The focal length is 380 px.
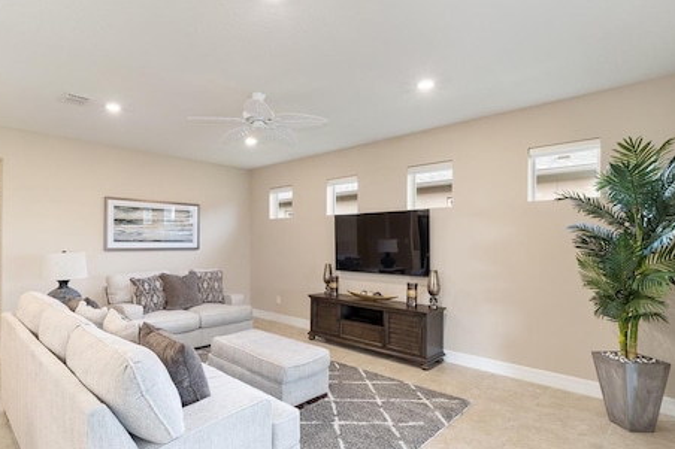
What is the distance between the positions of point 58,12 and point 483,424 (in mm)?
3932

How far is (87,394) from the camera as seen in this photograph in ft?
4.31

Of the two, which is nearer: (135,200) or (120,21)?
(120,21)

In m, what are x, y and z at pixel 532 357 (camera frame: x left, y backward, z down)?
(-1.84, -3.90, 1.30)

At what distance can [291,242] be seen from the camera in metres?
6.07

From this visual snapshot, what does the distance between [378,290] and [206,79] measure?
128 inches

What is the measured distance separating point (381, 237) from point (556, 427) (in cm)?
258

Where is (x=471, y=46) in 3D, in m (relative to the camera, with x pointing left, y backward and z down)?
(-0.88, -2.81, -1.20)

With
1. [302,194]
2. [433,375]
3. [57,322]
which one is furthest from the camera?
[302,194]

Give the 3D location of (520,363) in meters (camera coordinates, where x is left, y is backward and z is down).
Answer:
(-1.76, -3.97, 1.38)

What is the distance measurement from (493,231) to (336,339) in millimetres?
2218

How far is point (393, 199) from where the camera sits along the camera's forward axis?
16.3 ft

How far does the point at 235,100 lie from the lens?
351cm

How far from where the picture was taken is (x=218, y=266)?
615 cm

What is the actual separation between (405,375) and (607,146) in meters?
2.75

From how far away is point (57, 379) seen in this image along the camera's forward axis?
144cm

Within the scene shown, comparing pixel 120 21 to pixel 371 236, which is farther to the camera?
pixel 371 236

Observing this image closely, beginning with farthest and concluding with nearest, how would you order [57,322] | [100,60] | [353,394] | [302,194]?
[302,194], [353,394], [100,60], [57,322]

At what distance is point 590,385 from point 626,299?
1.07m

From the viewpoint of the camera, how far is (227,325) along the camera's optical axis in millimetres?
4708

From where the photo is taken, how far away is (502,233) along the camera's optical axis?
4.14 meters

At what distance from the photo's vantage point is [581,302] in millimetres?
3717
